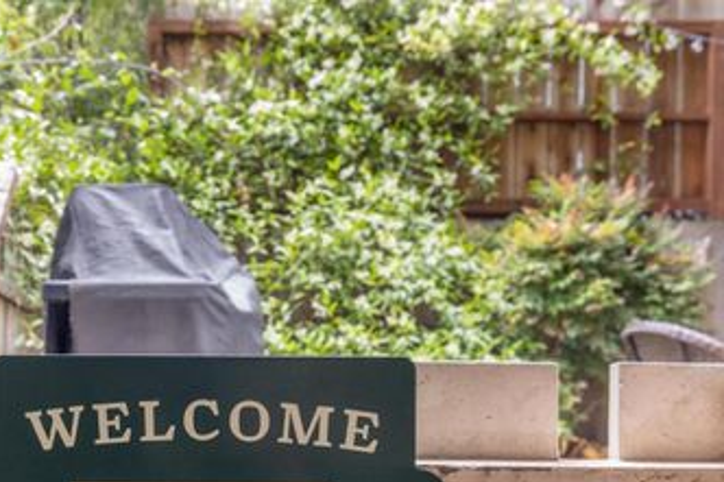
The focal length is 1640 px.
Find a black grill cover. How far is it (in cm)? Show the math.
Position in the image: (145, 280)
Edges: (55, 245), (260, 323)
Apparent size = sqrt((260 - 55)**2 + (323 - 245)**2) = 219 px
Actual size ~ 63.7 cm
Depth = focal length * actual size / apparent size = 1640 * 63.7 / 219 = 477.0 cm
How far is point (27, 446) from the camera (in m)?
2.434
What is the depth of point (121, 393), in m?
2.428
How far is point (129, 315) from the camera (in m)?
4.567
